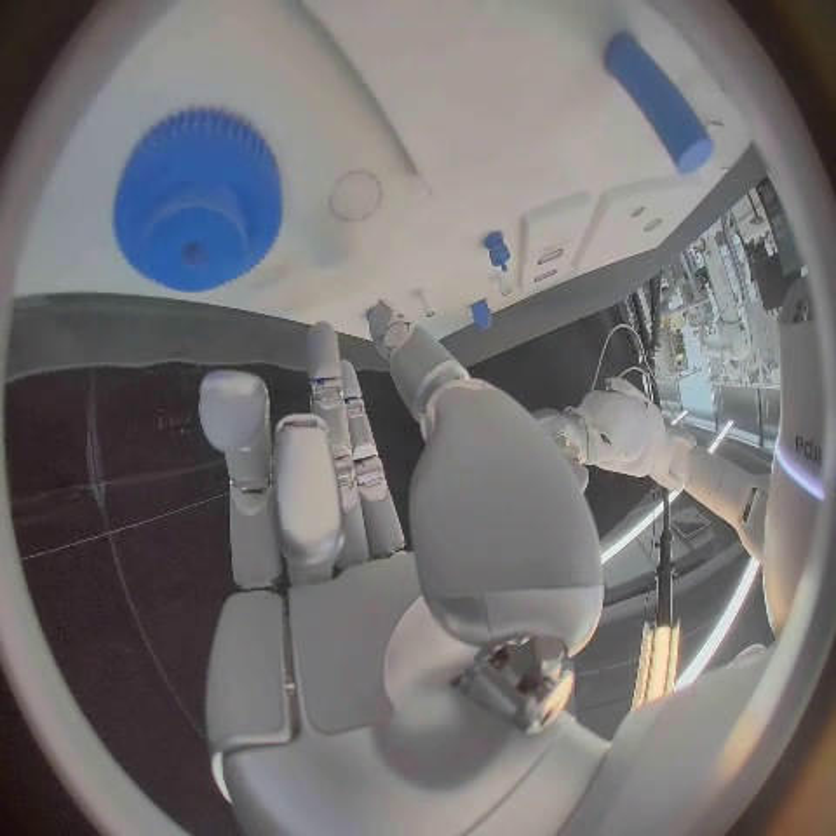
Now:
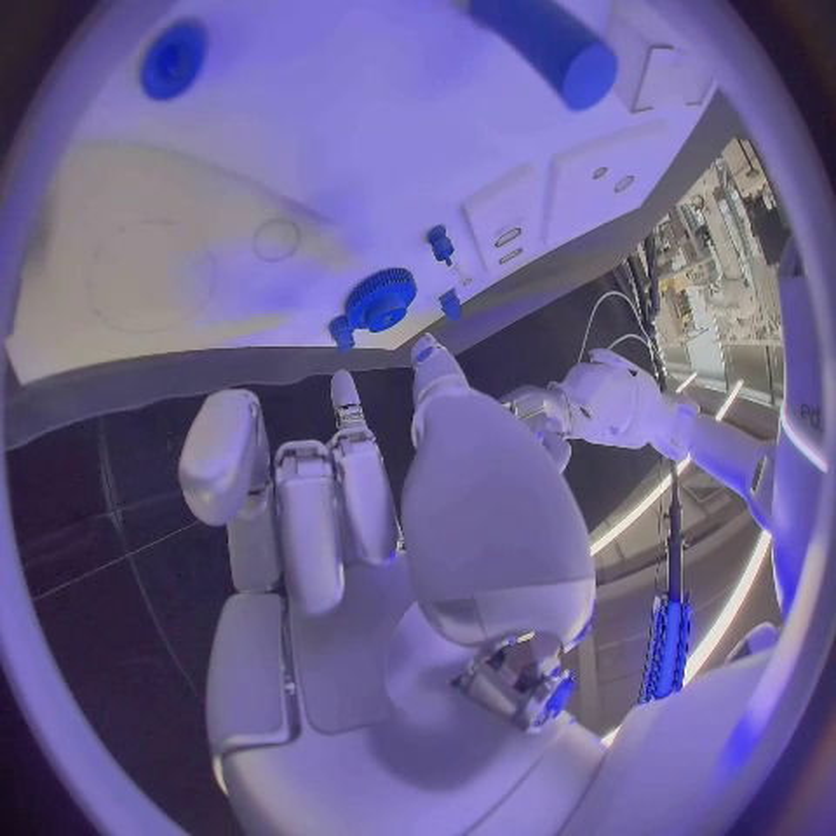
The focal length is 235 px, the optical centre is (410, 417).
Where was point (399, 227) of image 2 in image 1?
[467, 223]
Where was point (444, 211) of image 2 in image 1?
[507, 219]
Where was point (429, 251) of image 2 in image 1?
[485, 255]
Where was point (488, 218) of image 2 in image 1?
[542, 234]
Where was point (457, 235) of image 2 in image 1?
[511, 245]
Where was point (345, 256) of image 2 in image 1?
[411, 239]
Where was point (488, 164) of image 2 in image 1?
[556, 184]
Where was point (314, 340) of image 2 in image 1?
[347, 325]
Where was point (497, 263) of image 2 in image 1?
[532, 280]
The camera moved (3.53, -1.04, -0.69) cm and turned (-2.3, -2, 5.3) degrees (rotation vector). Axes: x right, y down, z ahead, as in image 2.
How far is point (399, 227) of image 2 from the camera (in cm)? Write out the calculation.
In image 1: (467, 223)
Lens distortion: too large to triangulate
Depth ≈ 12.2 cm
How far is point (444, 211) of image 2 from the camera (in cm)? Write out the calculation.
In image 1: (507, 219)
Lens distortion: too large to triangulate
Depth ≈ 12.3 cm
